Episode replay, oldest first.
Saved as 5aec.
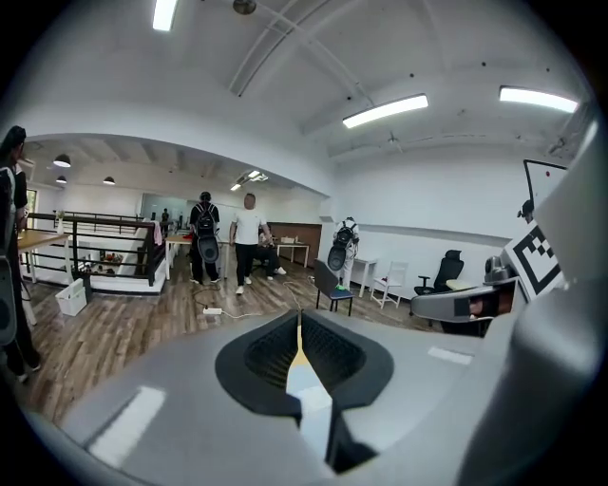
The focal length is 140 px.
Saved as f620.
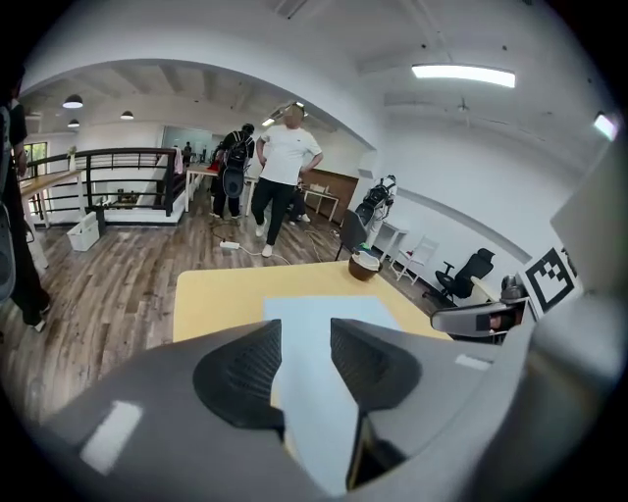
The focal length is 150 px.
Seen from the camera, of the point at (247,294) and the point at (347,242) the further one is the point at (347,242).
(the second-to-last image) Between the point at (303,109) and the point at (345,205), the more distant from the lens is the point at (345,205).
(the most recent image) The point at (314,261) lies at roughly two hundred six centimetres from the camera.
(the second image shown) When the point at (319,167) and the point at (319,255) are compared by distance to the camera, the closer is the point at (319,255).
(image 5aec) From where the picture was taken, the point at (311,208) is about four hundred seventy-seven centimetres away.
